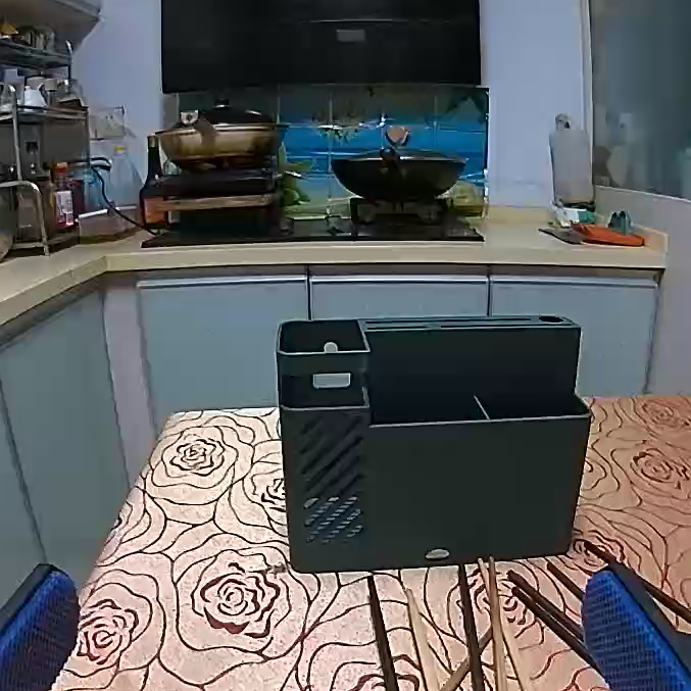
The span of the dark utensil holder at (431, 442) from edge to edge is 20.4 centimetres.
The dark utensil holder at (431, 442) is at a depth of 39.8 centimetres.
